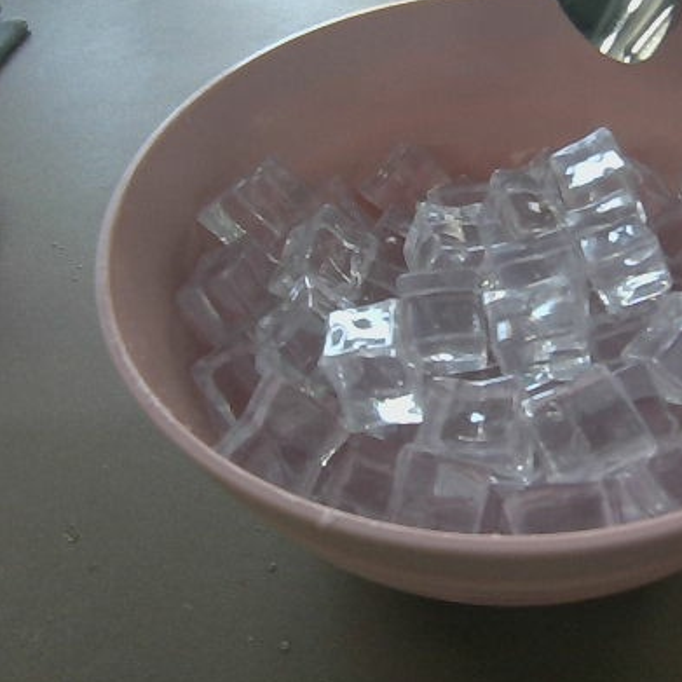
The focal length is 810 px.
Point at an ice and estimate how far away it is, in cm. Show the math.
Position in the image: (442, 311)
Endpoints: (401, 327), (481, 318)
Span in pixels = √((481 - 401)² + (327 - 318)²) = 81 px
Physical span ≈ 2.2 cm
Distance from the camera = focal length × physical span / span in pixels = 810 × 2.2 / 81 = 22.0 cm
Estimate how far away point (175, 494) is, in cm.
25.9
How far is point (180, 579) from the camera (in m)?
0.238
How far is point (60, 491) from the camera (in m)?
0.262
